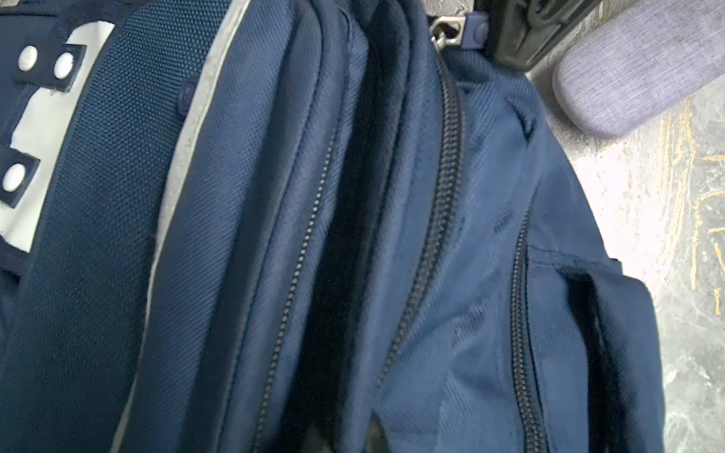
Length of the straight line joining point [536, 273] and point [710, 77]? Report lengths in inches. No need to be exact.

7in

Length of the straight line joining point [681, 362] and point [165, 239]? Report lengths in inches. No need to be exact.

11in

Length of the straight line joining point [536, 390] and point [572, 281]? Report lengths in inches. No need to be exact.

2in

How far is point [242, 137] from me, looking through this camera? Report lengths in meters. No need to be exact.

0.09m

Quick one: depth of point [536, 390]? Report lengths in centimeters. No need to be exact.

13cm

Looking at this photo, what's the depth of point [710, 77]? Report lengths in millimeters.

234mm

